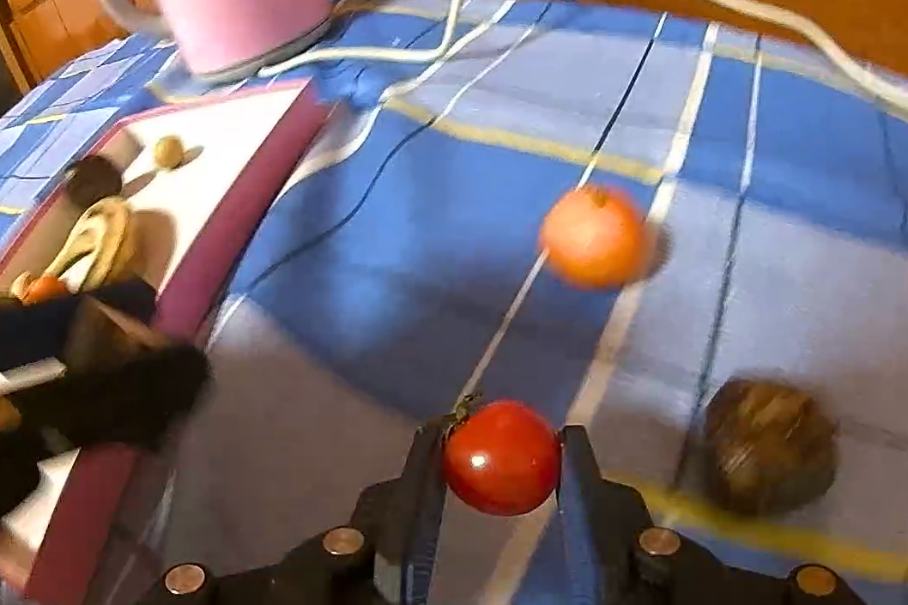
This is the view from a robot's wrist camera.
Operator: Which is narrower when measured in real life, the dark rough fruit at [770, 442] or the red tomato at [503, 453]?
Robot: The red tomato
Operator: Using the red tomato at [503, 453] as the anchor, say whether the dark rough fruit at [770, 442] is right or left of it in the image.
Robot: Right
